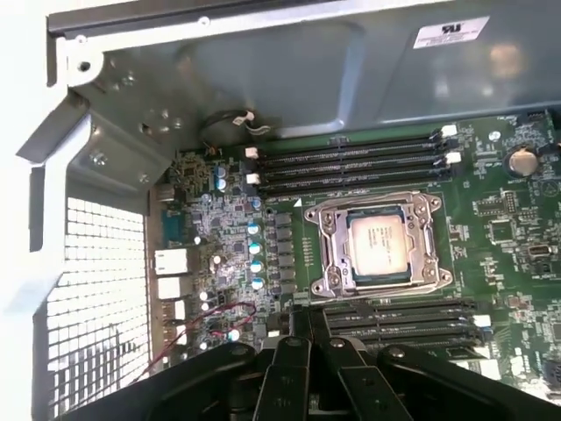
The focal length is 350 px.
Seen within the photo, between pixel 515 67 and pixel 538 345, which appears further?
pixel 538 345

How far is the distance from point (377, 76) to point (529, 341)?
21.2cm

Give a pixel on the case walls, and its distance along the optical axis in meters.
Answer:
[263, 69], 0.186 meters

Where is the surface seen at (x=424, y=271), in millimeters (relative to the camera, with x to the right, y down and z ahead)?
(103, 41, 249)

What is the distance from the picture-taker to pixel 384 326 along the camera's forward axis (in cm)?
24.9

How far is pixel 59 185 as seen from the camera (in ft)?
0.477

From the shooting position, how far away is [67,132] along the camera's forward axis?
0.147 meters

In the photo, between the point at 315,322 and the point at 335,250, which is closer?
the point at 315,322

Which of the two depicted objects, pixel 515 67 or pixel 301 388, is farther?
pixel 515 67

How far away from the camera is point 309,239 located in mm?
265

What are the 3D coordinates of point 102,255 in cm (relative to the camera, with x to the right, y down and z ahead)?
(-10.0, 2.3, 19.3)

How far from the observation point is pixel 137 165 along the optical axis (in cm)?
20.1

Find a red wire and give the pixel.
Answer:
(237, 305)

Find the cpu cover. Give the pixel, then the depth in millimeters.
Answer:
(330, 249), 259 millimeters

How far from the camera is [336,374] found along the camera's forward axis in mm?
97

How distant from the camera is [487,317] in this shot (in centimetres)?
23.0

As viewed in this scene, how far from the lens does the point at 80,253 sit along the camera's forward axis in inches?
6.87

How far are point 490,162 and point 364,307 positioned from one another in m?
0.145

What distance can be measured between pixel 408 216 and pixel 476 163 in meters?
0.068

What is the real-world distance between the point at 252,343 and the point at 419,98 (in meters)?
0.209
